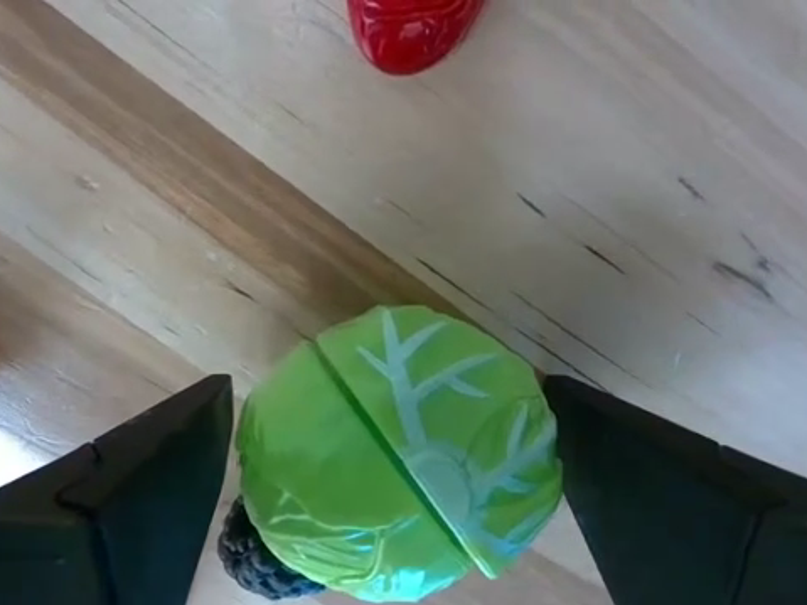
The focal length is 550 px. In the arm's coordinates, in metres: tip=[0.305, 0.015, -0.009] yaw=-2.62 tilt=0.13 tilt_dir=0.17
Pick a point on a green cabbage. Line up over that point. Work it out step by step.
Green cabbage: at (395, 454)
Going straight down, the gripper lands at: (400, 403)
Gap right in the picture ≈ 0.001 m
Gap up in the picture ≈ 0.008 m (measured in the arm's xy plane; from this camera angle, the point appears below the landing spot)
Picture right, in the arm's axes = (cos(yaw), sin(yaw)) = (cos(-2.62), sin(-2.62)) = (-0.867, -0.498)
Picture up, in the arm's axes = (-sin(yaw), cos(yaw)) = (0.498, -0.867)
Move = gap right · picture right + gap up · picture up = 0.001 · (-0.867, -0.498) + 0.008 · (0.498, -0.867) = (0.003, -0.007) m
Goal = tip + move = (0.305, 0.015) + (0.003, -0.007) = (0.308, 0.008) m
Length of the move = √(0.003² + (-0.007)²) = 0.008 m
Lined up to begin with (within 0.02 m)? 0.008 < 0.02, so yes
